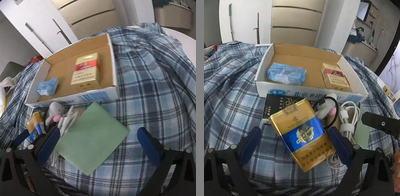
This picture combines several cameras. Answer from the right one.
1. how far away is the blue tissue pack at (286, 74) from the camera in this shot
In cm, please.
around 18.3 cm
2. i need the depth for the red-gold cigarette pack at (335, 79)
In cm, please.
around 21.0 cm
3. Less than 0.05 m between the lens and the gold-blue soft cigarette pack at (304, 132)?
no
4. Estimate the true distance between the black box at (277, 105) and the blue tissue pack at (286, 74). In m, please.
around 0.078 m
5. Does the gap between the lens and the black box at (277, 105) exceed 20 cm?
no
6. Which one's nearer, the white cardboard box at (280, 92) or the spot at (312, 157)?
the spot at (312, 157)
